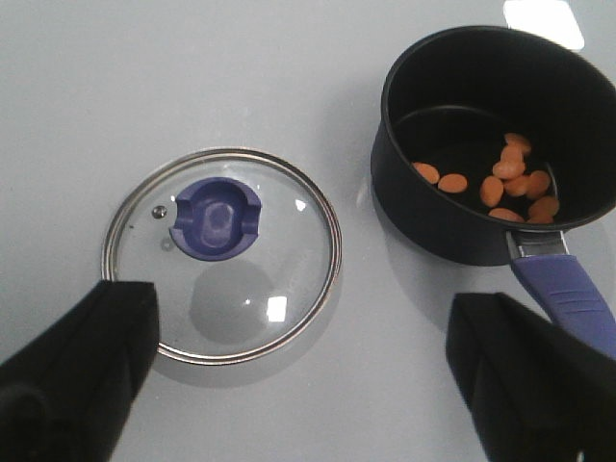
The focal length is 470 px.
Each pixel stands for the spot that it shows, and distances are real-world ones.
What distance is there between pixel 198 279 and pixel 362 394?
0.139m

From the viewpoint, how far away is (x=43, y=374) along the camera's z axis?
0.072 meters

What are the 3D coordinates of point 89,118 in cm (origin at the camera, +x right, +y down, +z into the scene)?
(-18.8, -7.8, 40.8)

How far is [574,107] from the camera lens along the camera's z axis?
0.358 meters

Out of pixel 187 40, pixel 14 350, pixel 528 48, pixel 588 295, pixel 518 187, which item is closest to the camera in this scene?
pixel 588 295

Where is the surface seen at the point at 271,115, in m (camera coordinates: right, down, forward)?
(-0.033, -0.084, 0.418)

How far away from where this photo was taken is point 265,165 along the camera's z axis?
15.27 inches

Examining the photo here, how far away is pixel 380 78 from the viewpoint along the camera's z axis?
17.50 inches

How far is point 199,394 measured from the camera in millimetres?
308

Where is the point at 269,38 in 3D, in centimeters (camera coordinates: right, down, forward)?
(-3.9, -16.7, 46.3)

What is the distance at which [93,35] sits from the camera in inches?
17.95

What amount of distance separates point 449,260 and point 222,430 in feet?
0.653

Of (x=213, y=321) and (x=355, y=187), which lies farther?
(x=355, y=187)

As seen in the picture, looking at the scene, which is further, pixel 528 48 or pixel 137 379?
pixel 528 48

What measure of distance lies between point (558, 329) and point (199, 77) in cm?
40.7

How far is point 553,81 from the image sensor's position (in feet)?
1.186

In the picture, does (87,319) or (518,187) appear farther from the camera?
(518,187)

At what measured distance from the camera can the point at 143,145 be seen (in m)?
0.397

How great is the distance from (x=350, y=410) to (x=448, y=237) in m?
0.131

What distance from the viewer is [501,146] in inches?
16.04

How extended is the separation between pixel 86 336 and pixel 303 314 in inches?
10.32

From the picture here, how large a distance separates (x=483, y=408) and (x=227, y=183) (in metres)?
0.252

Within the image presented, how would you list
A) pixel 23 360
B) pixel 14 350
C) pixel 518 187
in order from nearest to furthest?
1. pixel 23 360
2. pixel 14 350
3. pixel 518 187
